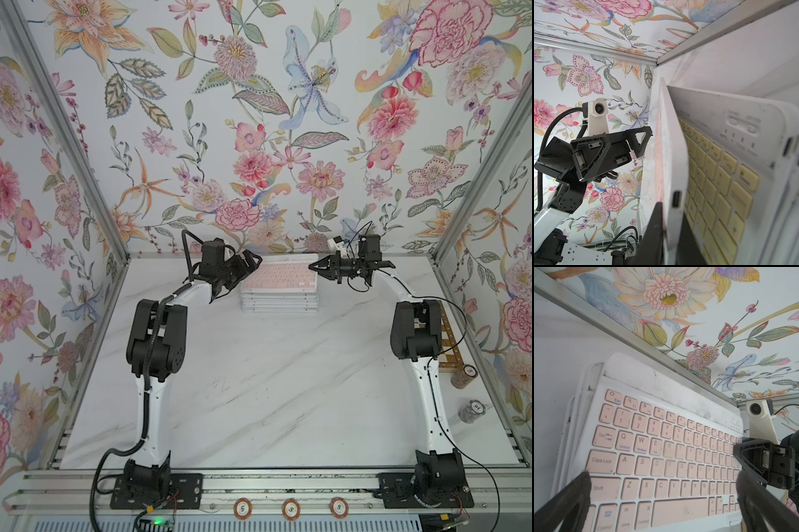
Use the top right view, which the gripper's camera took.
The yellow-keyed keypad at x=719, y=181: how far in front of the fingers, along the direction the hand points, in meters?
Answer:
That'd be 0.019 m.
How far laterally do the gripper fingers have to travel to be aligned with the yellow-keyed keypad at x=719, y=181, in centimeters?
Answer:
Estimate: 3.7 cm to the right.
